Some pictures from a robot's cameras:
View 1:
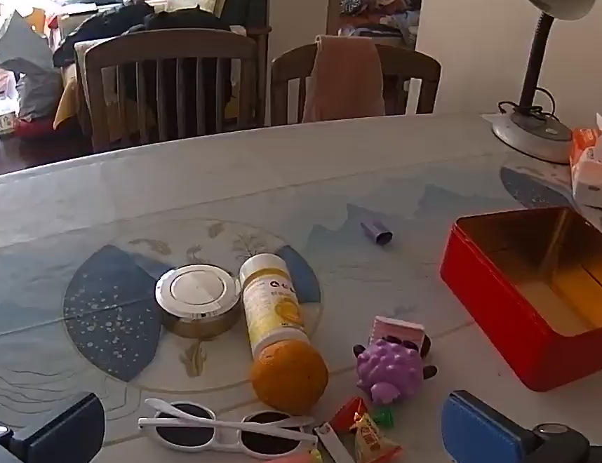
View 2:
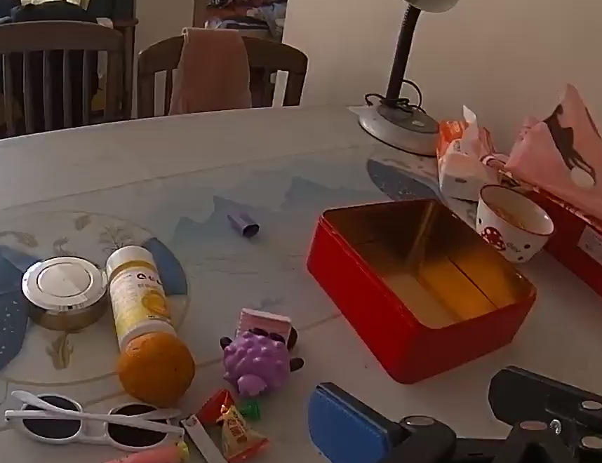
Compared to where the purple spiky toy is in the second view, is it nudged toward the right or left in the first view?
right

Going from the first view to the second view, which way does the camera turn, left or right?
right

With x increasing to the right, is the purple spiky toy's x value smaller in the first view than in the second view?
no

